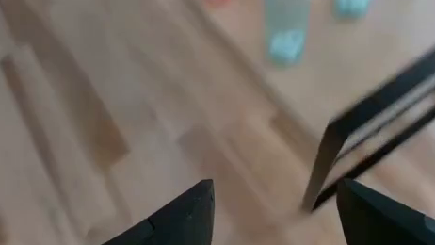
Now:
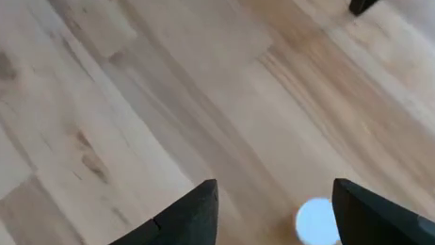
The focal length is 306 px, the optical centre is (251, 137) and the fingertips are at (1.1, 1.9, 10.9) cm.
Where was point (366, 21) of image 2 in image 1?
[316, 220]
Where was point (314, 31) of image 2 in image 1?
[270, 227]
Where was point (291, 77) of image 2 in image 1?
out of view
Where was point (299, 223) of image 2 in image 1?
out of view
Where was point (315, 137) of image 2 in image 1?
out of view
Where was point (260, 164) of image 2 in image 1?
out of view
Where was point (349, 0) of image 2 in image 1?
[302, 198]
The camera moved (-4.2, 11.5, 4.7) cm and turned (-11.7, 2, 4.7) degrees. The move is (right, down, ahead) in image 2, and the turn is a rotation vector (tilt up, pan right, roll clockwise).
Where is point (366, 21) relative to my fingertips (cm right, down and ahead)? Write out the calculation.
Same point in image 1: (316, 220)
Lens distortion: small
Corrected for the turn = (316, 220) rotated by (11.7, -2, -4.7) degrees = (307, 150)
Parallax in y = 150 - 21 = 129 px
Pixels from centre = 150 - 137 = 13 px
Depth = (focal length * move down - pixels from centre * move ahead) / parallax = (306 * 11.5 - 13 * 4.7) / 129 = (3519 - 61.1) / 129 = 3457.9 / 129 = 26.8 cm
Right of the camera = (x - centre x) * depth / focal length = (366 - 251) * 26.8 / 306 = 10.1 cm
Down from the camera = (y - centre y) * depth / focal length = (21 - 137) * 26.8 / 306 = -10.2 cm
Offset = (right, down, depth) - fingertips = (10.1, -10.2, 26.8) - (1.1, 1.9, 10.9) = (9.0, -12.1, 15.9) cm
Between the fingers? no
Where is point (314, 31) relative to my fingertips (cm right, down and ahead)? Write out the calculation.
Same point in image 1: (270, 227)
Lens distortion: small
Corrected for the turn = (270, 227) rotated by (11.7, -2, -4.7) degrees = (263, 161)
Parallax in y = 161 - 31 = 130 px
Pixels from centre = 161 - 137 = 24 px
Depth = (focal length * move down - pixels from centre * move ahead) / parallax = (306 * 11.5 - 24 * 4.7) / 130 = (3519 - 112.8) / 130 = 3406.2 / 130 = 26.2 cm
Right of the camera = (x - centre x) * depth / focal length = (314 - 251) * 26.2 / 306 = 5.4 cm
Down from the camera = (y - centre y) * depth / focal length = (31 - 137) * 26.2 / 306 = -9.1 cm
Offset = (right, down, depth) - fingertips = (5.4, -9.1, 26.2) - (1.1, 1.9, 10.9) = (4.3, -11.0, 15.3) cm
Between the fingers? no
